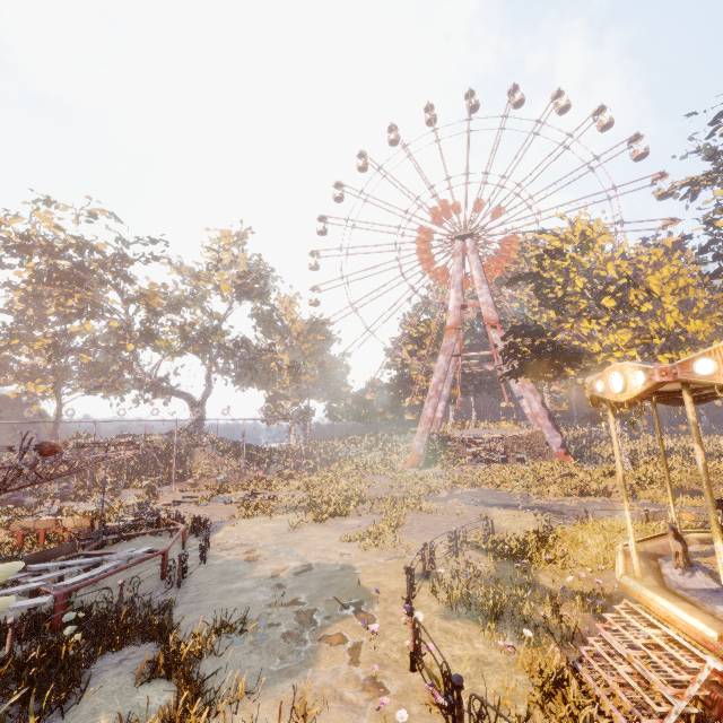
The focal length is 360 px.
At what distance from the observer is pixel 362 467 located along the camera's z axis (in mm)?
37562

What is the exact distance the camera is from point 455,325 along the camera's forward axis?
134 feet

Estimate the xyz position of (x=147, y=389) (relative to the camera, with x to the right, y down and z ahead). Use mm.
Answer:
(-28536, 3689, 48188)

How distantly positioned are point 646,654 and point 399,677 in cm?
391

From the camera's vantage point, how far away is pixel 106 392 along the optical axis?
148 ft

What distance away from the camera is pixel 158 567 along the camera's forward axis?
1245cm

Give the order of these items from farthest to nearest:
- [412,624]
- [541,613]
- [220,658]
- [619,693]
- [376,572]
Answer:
1. [376,572]
2. [541,613]
3. [220,658]
4. [412,624]
5. [619,693]

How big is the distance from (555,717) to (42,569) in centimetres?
1230

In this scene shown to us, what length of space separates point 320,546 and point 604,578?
9.08 metres

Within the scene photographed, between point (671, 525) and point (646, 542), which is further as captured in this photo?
point (646, 542)

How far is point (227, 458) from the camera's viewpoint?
41.2 meters

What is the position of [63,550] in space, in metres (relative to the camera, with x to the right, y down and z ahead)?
(-8.94, 5.68, 10.85)

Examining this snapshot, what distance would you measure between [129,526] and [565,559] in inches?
682

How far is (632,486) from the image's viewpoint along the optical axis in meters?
23.0

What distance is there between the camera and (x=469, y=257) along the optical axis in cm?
4294

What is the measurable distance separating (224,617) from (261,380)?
2432 inches

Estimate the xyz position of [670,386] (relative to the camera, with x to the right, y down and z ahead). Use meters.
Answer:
(5.33, 0.44, 6.23)

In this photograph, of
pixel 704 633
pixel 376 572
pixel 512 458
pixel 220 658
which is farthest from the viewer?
pixel 512 458

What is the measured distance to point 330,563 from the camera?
471 inches

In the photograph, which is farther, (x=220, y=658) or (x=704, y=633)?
(x=220, y=658)

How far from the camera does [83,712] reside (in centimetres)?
596

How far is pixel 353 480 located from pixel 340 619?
1940cm

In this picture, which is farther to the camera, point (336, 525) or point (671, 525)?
point (336, 525)
